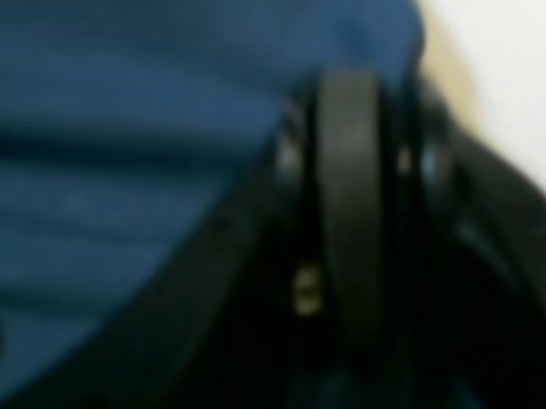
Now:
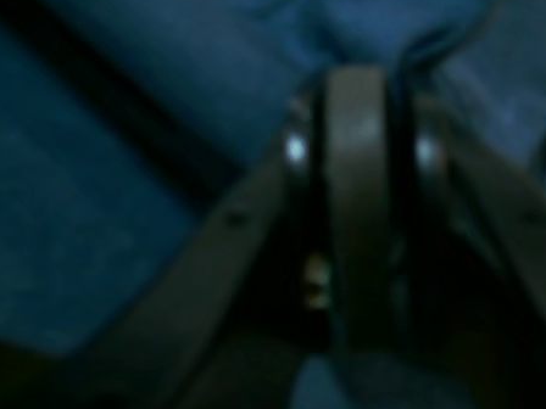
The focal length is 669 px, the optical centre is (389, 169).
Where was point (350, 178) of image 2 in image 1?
moved
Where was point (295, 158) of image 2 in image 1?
on the gripper
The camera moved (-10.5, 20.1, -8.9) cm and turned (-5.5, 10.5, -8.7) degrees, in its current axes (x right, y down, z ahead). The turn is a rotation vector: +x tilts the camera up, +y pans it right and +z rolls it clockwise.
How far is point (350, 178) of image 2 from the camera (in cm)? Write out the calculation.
Same point in image 1: it moved, so can't triangulate
Depth ≈ 9.5 cm
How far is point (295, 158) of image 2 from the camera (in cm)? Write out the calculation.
Same point in image 1: it moves with the camera, so can't triangulate
Depth ≈ 9.5 cm
